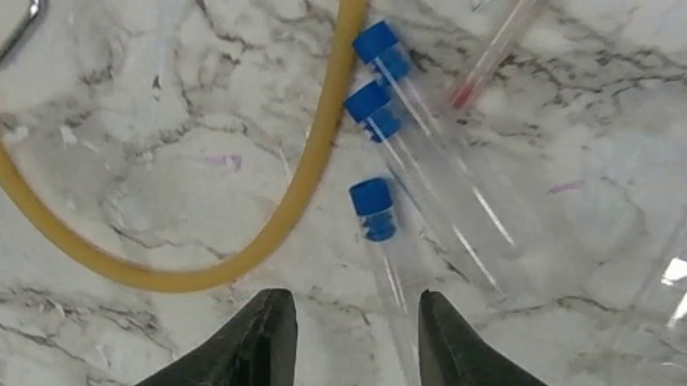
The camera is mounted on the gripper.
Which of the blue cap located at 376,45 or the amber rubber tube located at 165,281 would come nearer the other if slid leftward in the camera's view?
the blue cap
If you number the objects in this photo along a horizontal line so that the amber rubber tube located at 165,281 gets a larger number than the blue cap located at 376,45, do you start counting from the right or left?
right
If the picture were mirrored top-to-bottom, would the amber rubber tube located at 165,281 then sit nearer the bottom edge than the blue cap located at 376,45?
no
